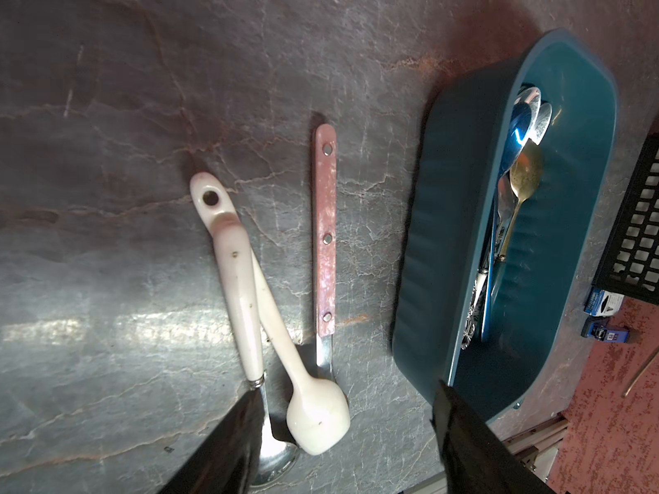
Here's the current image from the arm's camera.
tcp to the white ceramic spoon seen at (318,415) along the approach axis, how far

That'd be 4.3 cm.

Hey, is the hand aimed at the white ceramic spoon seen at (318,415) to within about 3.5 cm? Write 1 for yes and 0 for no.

0

